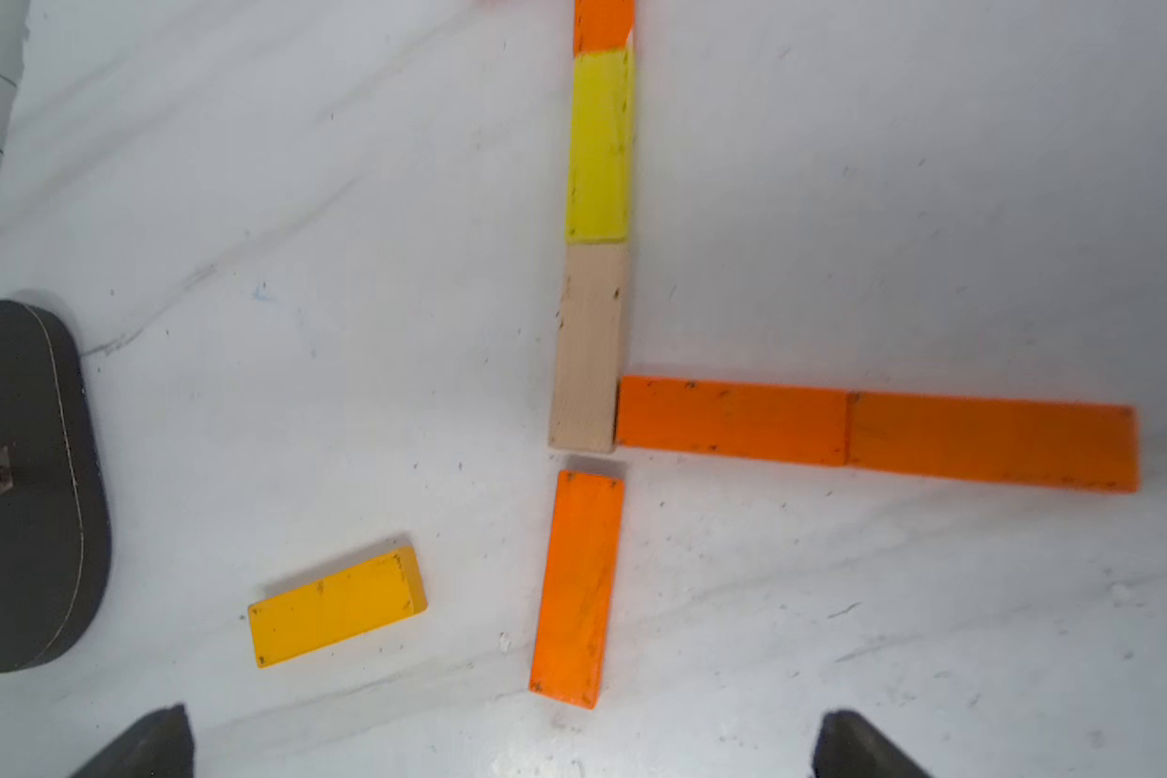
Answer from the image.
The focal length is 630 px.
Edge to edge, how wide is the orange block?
2.9 cm

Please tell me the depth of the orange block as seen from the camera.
26.9 cm

